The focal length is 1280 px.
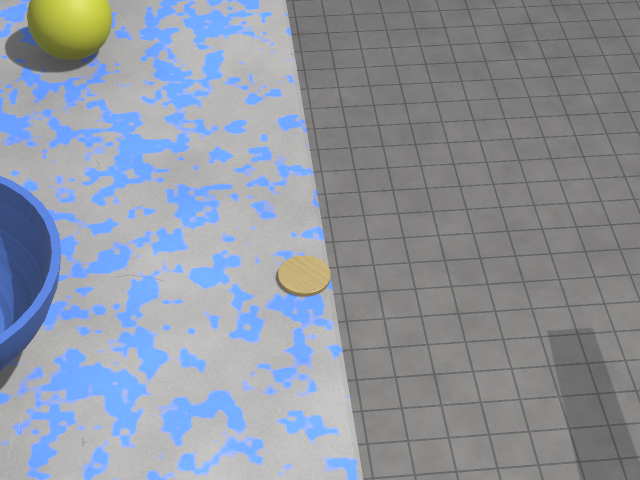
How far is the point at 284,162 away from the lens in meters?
0.507

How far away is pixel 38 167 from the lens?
501mm

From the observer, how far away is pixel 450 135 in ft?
5.943

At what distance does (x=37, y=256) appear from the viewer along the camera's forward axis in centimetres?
43.5

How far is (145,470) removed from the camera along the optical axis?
400mm

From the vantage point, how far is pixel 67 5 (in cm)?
52.6

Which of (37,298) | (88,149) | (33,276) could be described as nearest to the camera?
(37,298)

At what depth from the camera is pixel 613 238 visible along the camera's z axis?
5.475ft

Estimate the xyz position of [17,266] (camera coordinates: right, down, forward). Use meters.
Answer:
(-0.105, 0.009, 0.443)

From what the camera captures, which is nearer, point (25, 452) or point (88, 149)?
point (25, 452)

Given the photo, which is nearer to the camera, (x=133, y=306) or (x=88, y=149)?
(x=133, y=306)

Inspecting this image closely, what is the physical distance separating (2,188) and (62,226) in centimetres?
4.3

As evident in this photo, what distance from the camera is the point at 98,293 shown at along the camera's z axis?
454mm

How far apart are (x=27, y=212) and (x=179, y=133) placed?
0.325ft

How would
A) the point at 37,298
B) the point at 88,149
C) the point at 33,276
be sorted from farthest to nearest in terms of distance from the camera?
the point at 88,149 > the point at 33,276 > the point at 37,298

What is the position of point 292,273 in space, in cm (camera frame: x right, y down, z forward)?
(-1.0, 1.2, 46.0)

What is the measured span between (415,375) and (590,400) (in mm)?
203

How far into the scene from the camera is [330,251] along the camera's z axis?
64.56 inches

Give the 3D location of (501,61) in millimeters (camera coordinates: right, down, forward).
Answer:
(275, -271, 1940)

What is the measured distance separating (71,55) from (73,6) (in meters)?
0.022

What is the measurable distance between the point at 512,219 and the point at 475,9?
19.12 inches

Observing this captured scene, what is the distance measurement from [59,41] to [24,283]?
134 mm
